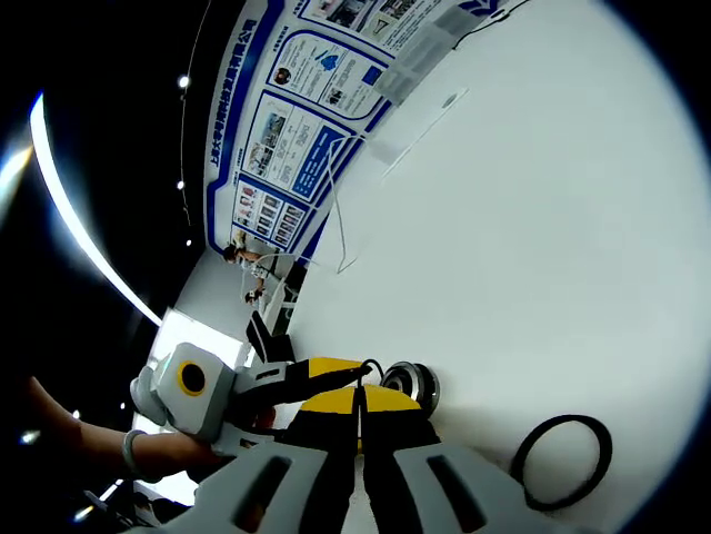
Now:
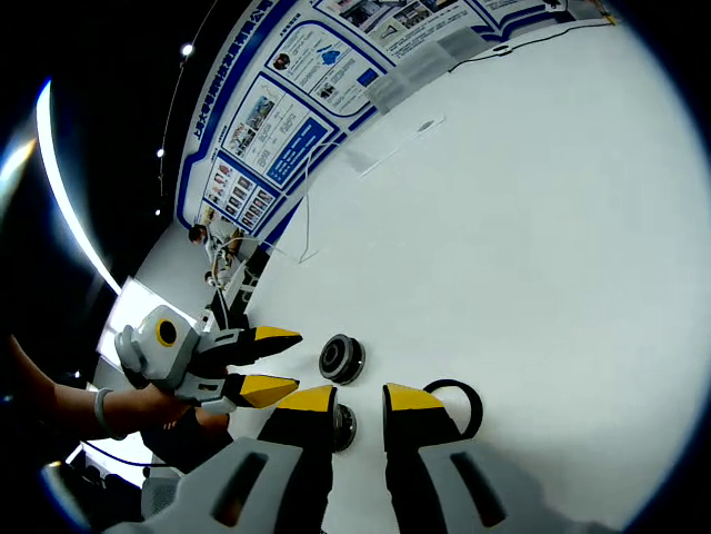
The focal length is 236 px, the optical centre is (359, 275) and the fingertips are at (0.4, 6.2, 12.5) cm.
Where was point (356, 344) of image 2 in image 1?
[425, 372]
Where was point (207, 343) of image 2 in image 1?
[246, 381]
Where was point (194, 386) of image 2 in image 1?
[235, 441]
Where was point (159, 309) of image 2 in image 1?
[182, 350]
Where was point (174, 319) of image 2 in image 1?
[202, 360]
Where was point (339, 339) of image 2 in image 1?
[401, 368]
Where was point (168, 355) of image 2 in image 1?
[197, 406]
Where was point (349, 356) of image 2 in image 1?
[420, 389]
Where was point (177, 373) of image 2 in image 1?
[210, 426]
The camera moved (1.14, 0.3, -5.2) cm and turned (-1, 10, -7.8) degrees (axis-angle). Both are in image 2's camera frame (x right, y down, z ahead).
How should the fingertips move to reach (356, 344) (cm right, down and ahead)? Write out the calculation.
Match in image 1: (425, 372)
Lens distortion: too large to triangulate
Estimated depth ≈ 19.0 cm
Right of the camera ≈ -0.3 cm
Down from the camera ≈ 5.7 cm
From the fingertips = (right, down, depth) − fingertips = (-0.3, 5.7, 19.0) − (0.4, 6.2, 12.5) = (-0.7, -0.5, 6.5) cm
Between the fingers? no
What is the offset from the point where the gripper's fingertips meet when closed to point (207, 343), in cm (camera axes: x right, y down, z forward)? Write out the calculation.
Match in image 1: (246, 381)
Lens distortion: too large to triangulate
Estimated depth ≈ 20.5 cm
Right of the camera ≈ -16.2 cm
Down from the camera ≈ 7.2 cm
From the fingertips = (right, down, depth) − fingertips = (-16.2, 7.2, 20.5) − (0.4, 6.2, 12.5) = (-16.6, 1.0, 8.0) cm
Between the fingers? no
